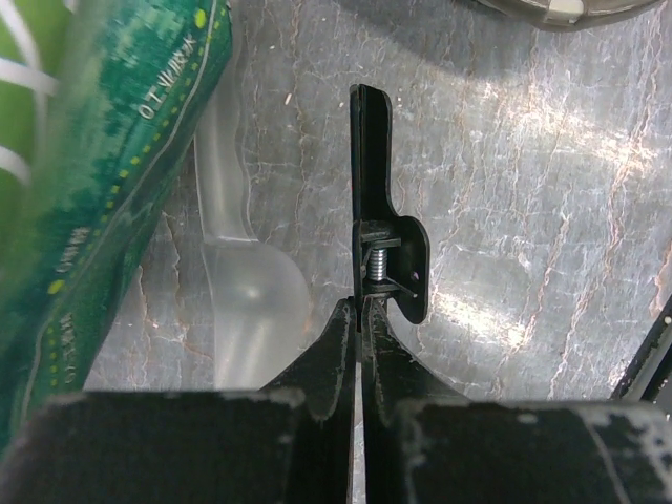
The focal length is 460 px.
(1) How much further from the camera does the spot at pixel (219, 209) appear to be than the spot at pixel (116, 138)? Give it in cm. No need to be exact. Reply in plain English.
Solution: Roughly 14 cm farther from the camera.
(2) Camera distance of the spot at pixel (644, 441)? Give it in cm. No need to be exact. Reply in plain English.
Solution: It's about 3 cm away.
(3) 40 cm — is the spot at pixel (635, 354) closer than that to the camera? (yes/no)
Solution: Yes.
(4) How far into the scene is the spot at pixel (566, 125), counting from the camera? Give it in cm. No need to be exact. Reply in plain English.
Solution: Depth: 23 cm.
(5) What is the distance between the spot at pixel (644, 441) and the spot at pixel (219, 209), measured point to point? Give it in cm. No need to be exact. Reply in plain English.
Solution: 24 cm
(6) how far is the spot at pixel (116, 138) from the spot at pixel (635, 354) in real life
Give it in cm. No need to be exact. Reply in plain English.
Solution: Around 28 cm.
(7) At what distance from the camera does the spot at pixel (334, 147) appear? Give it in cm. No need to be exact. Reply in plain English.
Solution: Roughly 24 cm.
